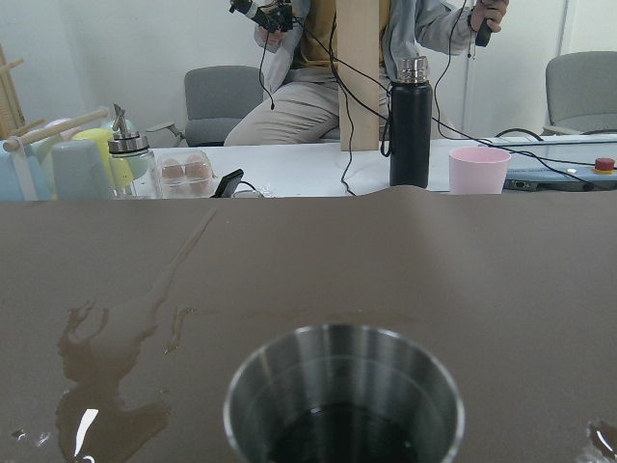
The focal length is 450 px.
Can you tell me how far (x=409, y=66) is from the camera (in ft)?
2.460

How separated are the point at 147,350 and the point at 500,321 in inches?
9.07

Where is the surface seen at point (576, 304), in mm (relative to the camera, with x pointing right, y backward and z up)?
(183, -307, -48)

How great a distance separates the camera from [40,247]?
442 mm

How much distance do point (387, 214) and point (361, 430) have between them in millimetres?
365

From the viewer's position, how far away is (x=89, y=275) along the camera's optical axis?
1.264 feet

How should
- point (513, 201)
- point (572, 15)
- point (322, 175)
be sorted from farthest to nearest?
point (572, 15), point (322, 175), point (513, 201)

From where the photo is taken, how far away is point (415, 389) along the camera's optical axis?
102 millimetres

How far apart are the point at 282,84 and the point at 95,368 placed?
53.24 inches

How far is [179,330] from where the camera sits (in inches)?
12.06

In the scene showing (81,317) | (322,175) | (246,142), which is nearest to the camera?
(81,317)

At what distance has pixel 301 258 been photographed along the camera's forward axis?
390 millimetres

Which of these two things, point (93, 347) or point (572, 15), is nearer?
point (93, 347)

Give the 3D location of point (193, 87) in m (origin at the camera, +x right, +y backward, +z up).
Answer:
(-0.576, -2.234, 0.731)

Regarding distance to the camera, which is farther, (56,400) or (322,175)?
(322,175)

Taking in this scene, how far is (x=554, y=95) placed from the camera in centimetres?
177.4

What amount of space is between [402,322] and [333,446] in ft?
0.643

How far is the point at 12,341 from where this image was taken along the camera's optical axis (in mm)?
305

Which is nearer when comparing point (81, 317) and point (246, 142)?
point (81, 317)

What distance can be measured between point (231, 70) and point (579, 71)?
150.9 centimetres

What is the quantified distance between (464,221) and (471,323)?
167 mm

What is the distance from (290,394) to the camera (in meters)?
0.110

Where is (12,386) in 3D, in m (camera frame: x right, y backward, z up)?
(-0.177, -0.266, -0.091)
